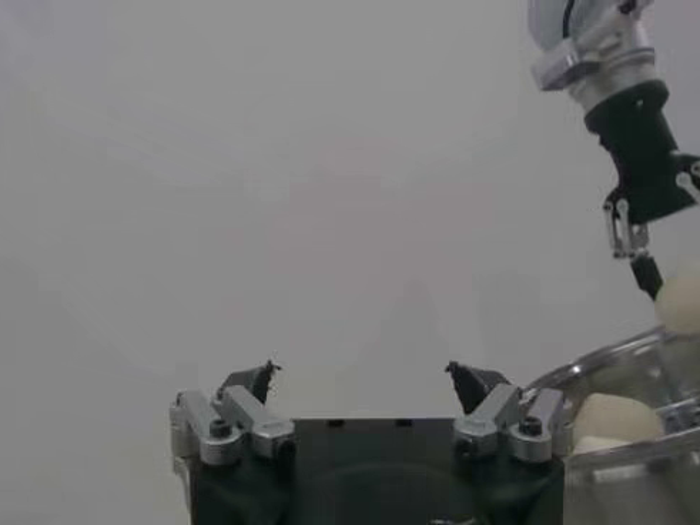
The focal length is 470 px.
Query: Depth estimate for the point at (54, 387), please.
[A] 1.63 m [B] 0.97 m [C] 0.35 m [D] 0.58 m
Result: D
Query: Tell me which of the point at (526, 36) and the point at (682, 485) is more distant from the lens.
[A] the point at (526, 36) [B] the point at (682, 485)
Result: A
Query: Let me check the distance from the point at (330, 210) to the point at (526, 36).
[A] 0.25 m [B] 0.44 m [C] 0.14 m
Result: B
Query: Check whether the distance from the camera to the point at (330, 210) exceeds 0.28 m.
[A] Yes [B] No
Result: A
